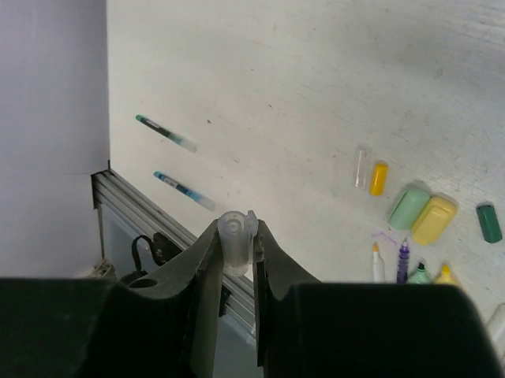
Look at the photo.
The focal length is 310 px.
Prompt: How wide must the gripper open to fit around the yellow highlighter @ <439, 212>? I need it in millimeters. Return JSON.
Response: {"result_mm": 24}

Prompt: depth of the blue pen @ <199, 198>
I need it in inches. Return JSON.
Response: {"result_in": 19.4}

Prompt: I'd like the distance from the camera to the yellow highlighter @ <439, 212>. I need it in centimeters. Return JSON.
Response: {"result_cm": 26.8}

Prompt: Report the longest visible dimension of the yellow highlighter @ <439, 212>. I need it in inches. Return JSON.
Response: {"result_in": 1.8}

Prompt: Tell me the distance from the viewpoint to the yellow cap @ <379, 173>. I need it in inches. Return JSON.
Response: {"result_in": 11.8}

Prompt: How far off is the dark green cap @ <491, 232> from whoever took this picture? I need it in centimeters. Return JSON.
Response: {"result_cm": 25.5}

